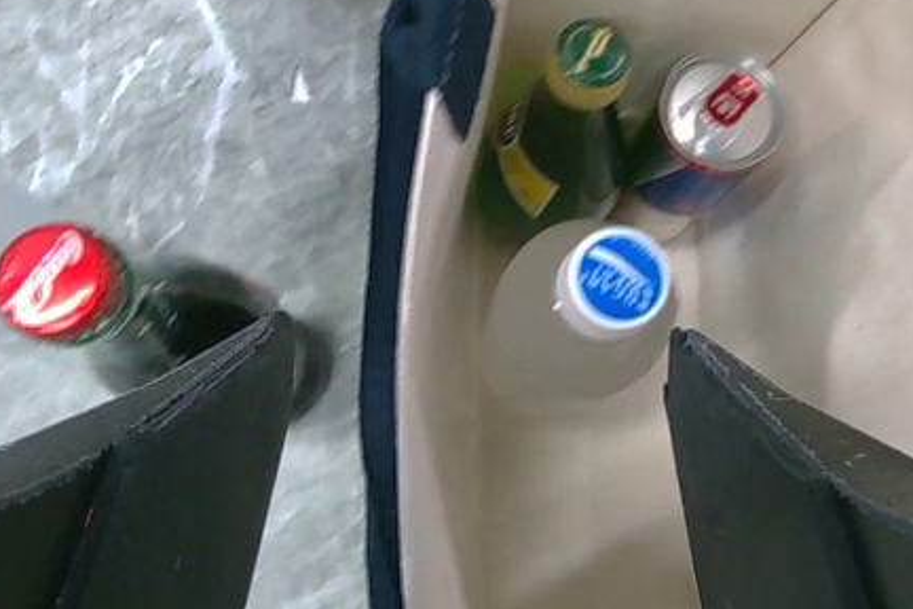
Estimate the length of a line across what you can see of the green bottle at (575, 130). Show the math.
Actual span: about 4.9 cm
Edge pixels: (497, 127), (620, 132)
Apparent span = sqrt((620 - 497)^2 + (132 - 127)^2) = 123 px
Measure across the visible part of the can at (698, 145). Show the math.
Actual span: about 4.5 cm
Edge pixels: (649, 120), (751, 172)
Apparent span = sqrt((751 - 649)^2 + (172 - 120)^2) = 114 px
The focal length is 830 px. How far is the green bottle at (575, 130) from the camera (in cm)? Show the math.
Depth = focal length * actual span / apparent span = 830 * 4.9 / 123 = 33.1 cm
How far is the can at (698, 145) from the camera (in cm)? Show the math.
Depth = focal length * actual span / apparent span = 830 * 4.5 / 114 = 32.8 cm
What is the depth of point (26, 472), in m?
0.079
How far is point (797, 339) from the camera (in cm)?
33.1
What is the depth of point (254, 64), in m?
0.461
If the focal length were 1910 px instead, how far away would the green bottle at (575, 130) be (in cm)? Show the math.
Depth = focal length * actual span / apparent span = 1910 * 4.9 / 123 = 76.1 cm
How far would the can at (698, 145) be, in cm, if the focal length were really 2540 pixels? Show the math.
Depth = focal length * actual span / apparent span = 2540 * 4.5 / 114 = 100.3 cm
